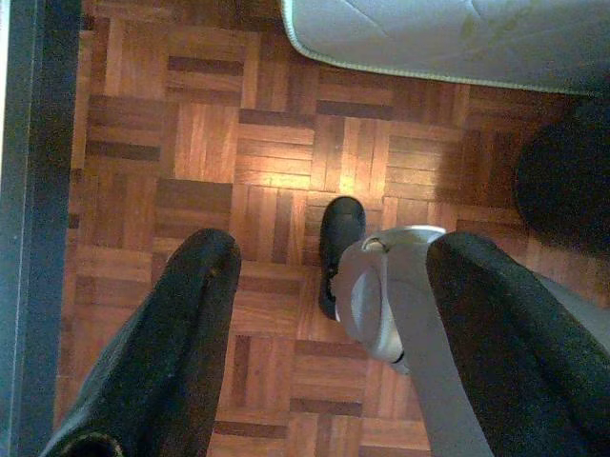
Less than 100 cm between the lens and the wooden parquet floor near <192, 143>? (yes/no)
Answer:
Yes.
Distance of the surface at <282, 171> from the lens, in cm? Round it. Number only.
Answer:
63
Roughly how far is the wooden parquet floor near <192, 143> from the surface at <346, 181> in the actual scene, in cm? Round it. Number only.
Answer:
26
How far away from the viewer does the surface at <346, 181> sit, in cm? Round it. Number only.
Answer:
63
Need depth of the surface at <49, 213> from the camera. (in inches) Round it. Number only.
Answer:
23
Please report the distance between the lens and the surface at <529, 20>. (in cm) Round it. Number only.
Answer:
42
